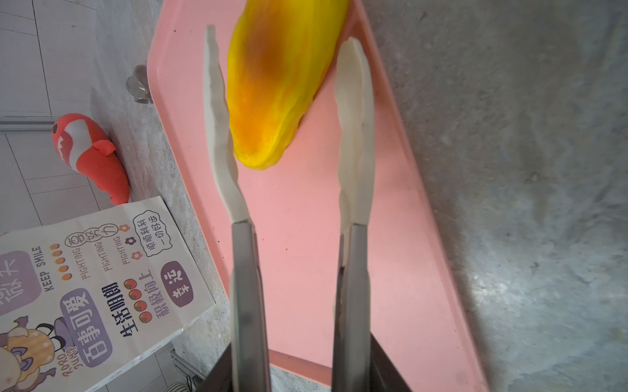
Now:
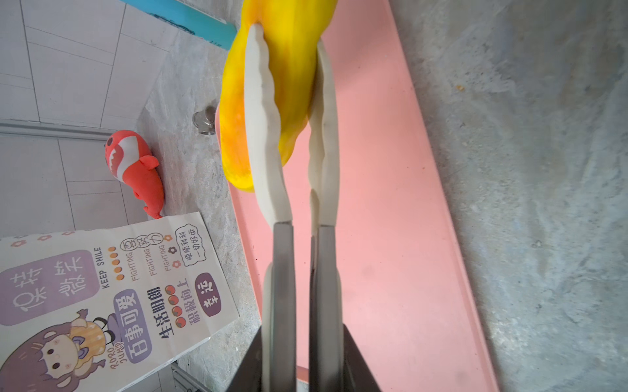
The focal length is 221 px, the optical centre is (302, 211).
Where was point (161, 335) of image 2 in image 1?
[122, 334]
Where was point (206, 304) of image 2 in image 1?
[176, 294]
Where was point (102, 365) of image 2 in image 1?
[52, 374]
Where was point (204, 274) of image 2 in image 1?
[171, 263]
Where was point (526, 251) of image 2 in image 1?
[517, 190]
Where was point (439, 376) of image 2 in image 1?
[415, 358]
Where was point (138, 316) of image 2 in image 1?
[93, 316]
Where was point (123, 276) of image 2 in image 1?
[70, 275]
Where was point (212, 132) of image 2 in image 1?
[152, 100]
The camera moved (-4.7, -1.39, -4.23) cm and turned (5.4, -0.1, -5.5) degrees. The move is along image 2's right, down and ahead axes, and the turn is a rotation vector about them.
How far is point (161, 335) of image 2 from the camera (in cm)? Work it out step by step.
Same point in image 1: (122, 334)
Lens distortion: small, but non-square pixels can throw off triangulation
Depth ≈ 32.0 cm
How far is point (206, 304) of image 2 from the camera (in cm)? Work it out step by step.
Same point in image 1: (176, 294)
Lens distortion: small, but non-square pixels can throw off triangulation
Depth ≈ 37.8 cm
